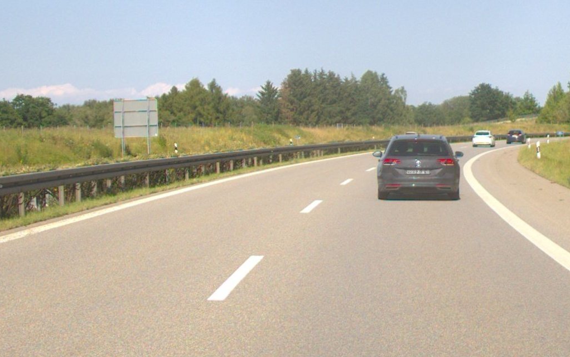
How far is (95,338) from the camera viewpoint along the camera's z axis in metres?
13.7

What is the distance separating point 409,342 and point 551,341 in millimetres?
1087

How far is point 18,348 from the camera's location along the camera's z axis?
13.1 metres

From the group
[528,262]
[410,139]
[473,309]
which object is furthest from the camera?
[410,139]

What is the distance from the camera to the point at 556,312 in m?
15.8

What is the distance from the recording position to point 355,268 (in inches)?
806

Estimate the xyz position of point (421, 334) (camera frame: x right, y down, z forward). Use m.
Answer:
(1.01, 1.14, 14.09)

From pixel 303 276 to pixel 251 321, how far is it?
4409 mm

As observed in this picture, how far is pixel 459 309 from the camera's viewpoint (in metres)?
16.1

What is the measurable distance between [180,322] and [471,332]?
2.28 metres

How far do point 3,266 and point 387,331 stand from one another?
7.24m

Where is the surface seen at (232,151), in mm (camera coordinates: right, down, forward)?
(-1704, -874, 62162)

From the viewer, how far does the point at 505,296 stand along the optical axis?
17.5 metres

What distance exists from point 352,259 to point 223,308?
6.06m

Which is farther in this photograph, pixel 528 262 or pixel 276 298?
pixel 528 262

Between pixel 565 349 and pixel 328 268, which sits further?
pixel 328 268

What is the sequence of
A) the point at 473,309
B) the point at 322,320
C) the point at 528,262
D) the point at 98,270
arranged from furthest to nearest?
the point at 528,262
the point at 98,270
the point at 473,309
the point at 322,320

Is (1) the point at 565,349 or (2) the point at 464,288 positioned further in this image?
(2) the point at 464,288

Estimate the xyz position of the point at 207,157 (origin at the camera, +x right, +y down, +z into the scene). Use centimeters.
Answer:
(-226, -63, 5634)

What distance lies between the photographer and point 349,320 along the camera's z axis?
15.1 meters

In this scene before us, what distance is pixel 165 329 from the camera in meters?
14.4

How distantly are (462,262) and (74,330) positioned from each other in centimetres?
810

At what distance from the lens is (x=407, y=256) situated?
22.6 meters
